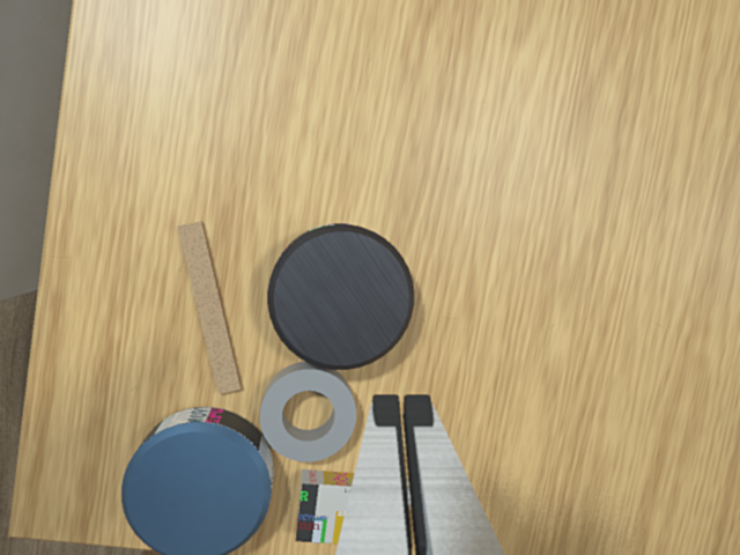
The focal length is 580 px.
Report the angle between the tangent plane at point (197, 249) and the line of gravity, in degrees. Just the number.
90
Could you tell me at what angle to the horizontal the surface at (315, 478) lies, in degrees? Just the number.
90
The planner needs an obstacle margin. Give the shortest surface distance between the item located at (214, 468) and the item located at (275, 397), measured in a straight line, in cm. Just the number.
0.4
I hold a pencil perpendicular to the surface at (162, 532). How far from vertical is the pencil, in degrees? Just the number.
0
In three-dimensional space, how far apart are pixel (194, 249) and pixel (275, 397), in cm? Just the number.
10.1
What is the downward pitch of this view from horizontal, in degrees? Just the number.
81
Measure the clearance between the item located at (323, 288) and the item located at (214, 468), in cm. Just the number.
5.6
